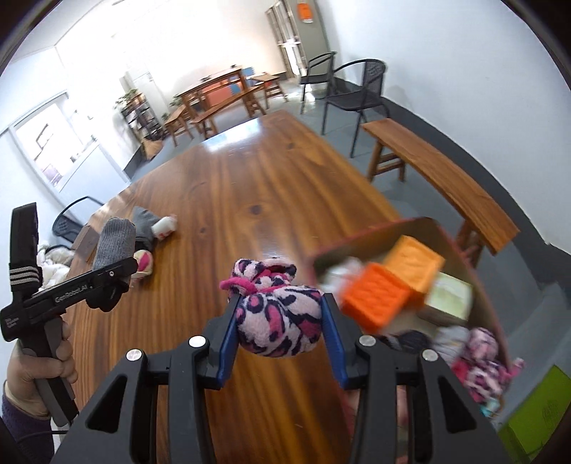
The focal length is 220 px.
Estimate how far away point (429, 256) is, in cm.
20.3
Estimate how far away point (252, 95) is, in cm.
241.9
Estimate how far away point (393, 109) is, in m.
1.660
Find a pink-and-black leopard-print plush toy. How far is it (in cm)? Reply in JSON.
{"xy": [278, 314], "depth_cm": 10.3}
